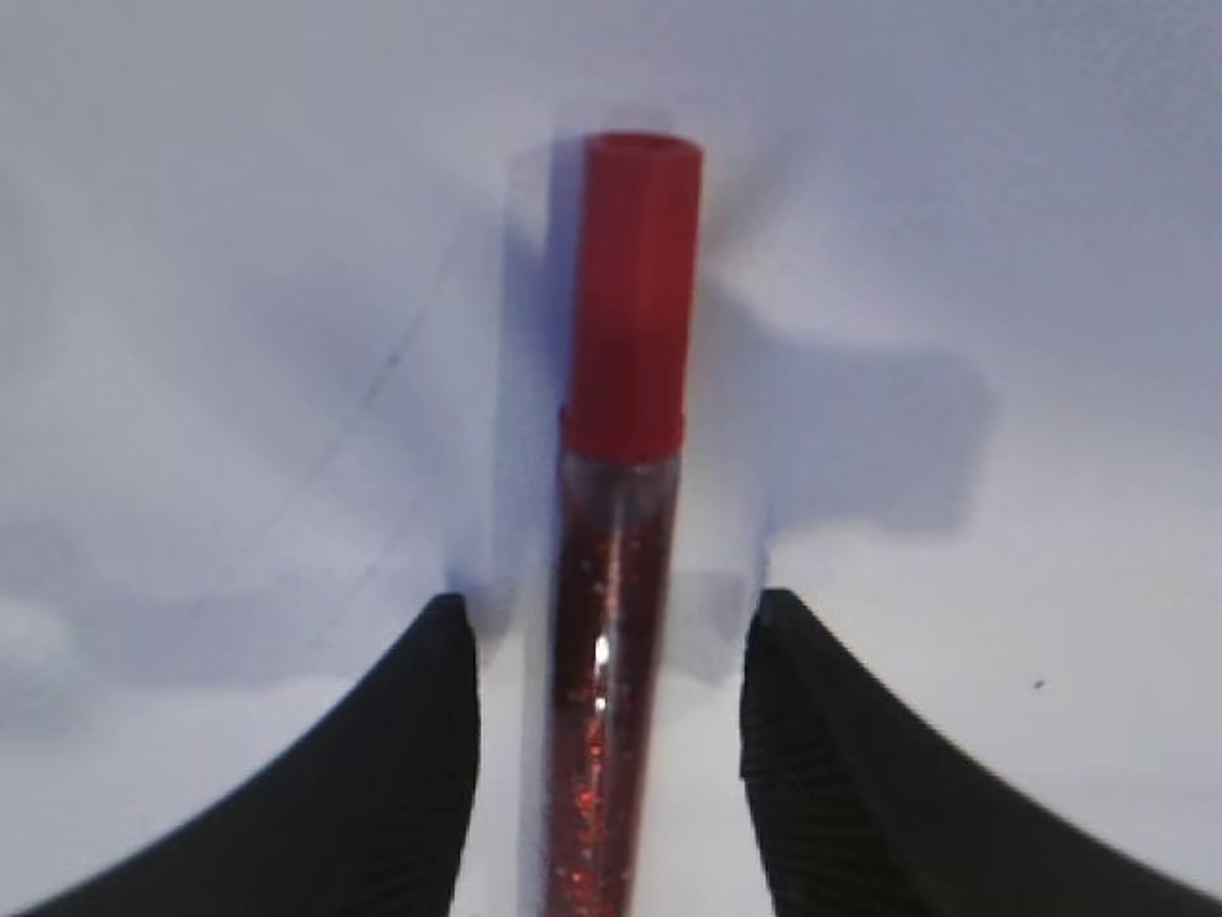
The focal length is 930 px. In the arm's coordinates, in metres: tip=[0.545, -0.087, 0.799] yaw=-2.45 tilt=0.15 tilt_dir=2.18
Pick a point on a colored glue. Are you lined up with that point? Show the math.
Colored glue: pixel (621, 480)
Where the gripper would land: (606, 618)
Error right in the image ≈ 0.002 m
Error up in the image ≈ 0.026 m
Image right, in the arm's axes = (cos(yaw), sin(yaw)) = (cos(-2.45), sin(-2.45)) = (-0.770, -0.638)
Image up, in the arm's axes = (-sin(yaw), cos(yaw)) = (0.638, -0.770)
Move = error right × image right + error up × image up = 0.002 × (-0.770, -0.638) + 0.026 × (0.638, -0.770) = (0.015, -0.021) m
New position = tip + move = (0.545, -0.087) + (0.015, -0.021) = (0.560, -0.108) m
Length of the move = √(0.015² + (-0.021)²) = 0.026 m
Lined up (within 0.02 m)? 0.026 ≥ 0.02, so no
